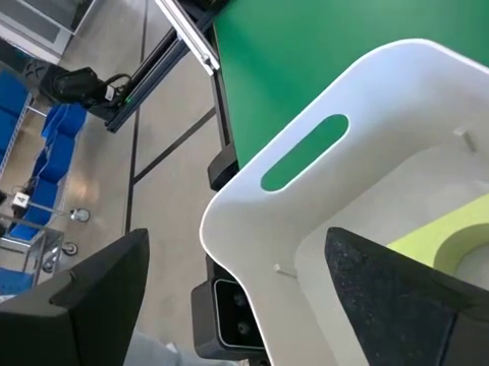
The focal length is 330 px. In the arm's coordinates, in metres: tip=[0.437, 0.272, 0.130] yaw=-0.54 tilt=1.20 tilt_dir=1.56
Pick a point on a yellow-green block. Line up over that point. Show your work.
Yellow-green block: at (479, 229)
Going straight down, the gripper lands at: (400, 296)
Offset right in the picture ~ 0.046 m
Offset up in the picture ~ 0.015 m
Picture right, in the arm's axes = (cos(yaw), sin(yaw)) = (cos(-0.54), sin(-0.54)) = (0.858, -0.514)
Picture up, in the arm's axes = (-sin(yaw), cos(yaw)) = (0.514, 0.858)
Move = offset right * picture right + offset up * picture up = 0.046 * (0.858, -0.514) + 0.015 * (0.514, 0.858) = (0.047, -0.011) m
Target = tip + move = (0.437, 0.272) + (0.047, -0.011) = (0.484, 0.261) m
Distance to move = sqrt(0.047**2 + (-0.011)**2) = 0.048 m
Lined up before moving (within 0.02 m)? 0.048 >= 0.02, so no
